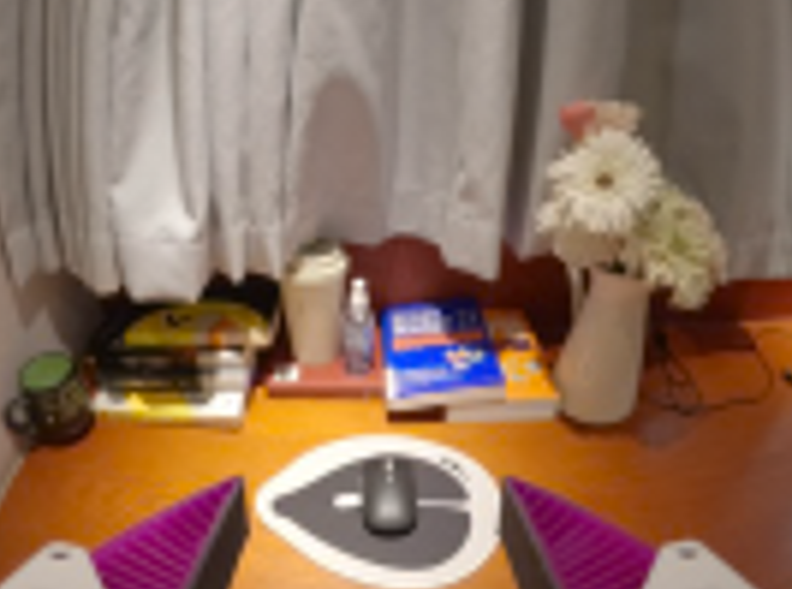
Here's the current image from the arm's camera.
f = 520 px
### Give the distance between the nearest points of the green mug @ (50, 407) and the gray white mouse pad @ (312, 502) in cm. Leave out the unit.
25

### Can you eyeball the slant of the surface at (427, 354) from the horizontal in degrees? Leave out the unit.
7

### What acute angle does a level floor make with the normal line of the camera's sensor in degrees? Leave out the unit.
30

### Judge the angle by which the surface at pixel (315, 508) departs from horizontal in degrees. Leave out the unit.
0

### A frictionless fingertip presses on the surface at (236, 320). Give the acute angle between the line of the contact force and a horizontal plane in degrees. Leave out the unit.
87

